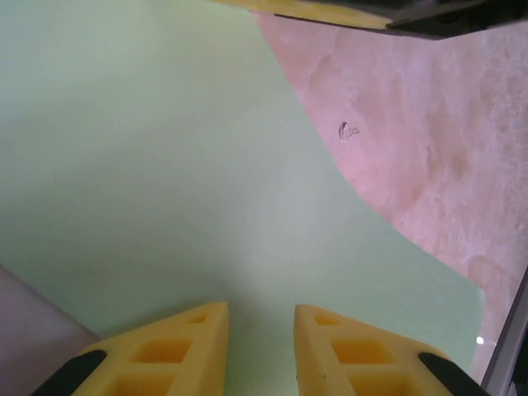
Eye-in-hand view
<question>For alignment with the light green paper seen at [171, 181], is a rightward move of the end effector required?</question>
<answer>Nope.</answer>
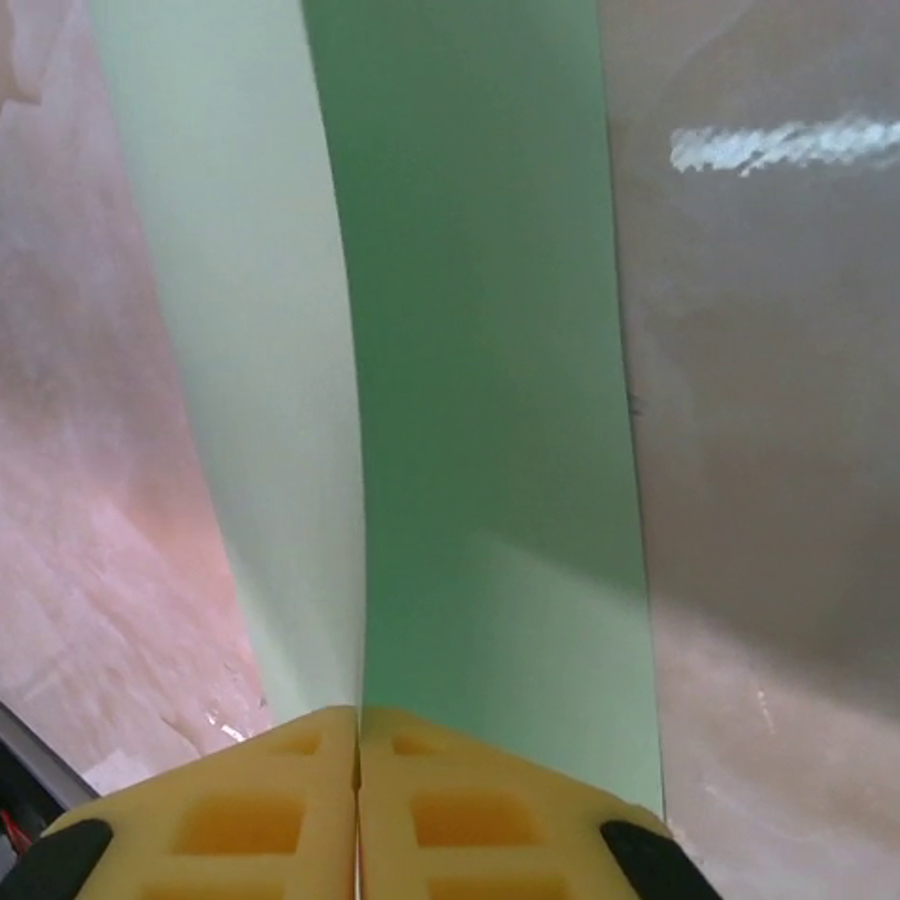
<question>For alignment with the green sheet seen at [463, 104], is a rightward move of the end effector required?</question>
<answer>Yep.</answer>
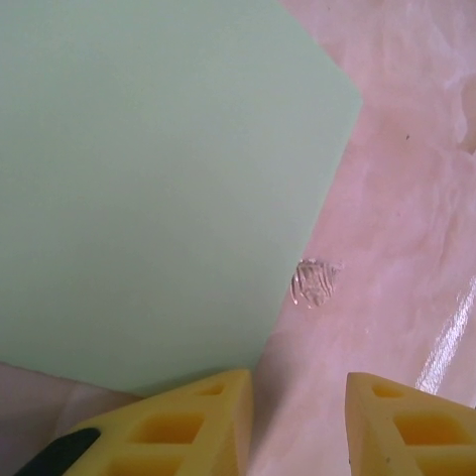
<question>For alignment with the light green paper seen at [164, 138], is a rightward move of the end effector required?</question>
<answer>Nope.</answer>
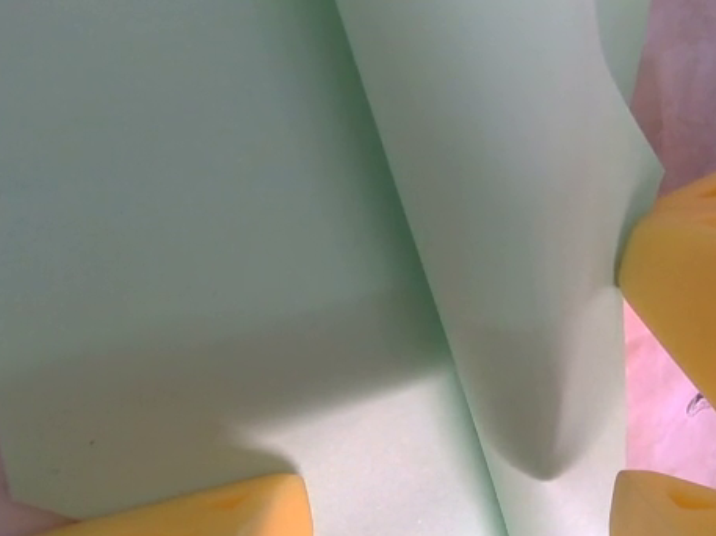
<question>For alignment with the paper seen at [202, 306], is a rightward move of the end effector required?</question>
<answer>Nope.</answer>
